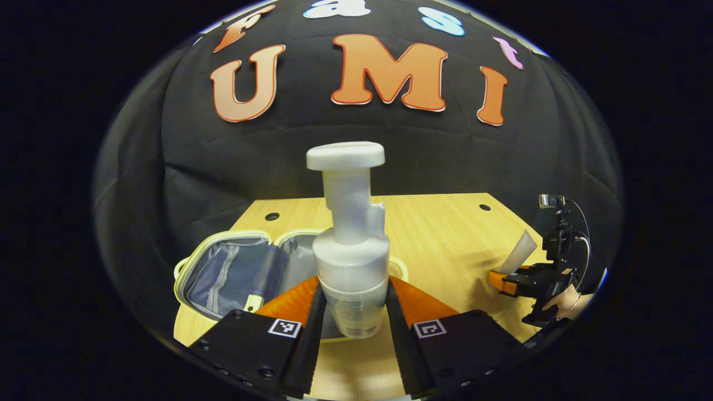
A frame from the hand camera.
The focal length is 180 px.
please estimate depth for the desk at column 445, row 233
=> 50.6 centimetres.
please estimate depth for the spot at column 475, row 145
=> 57.8 centimetres.
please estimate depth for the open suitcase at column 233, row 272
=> 31.5 centimetres.
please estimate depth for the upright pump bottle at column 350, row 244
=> 9.5 centimetres.
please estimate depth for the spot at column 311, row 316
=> 7.8 centimetres.
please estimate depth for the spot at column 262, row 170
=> 59.2 centimetres.
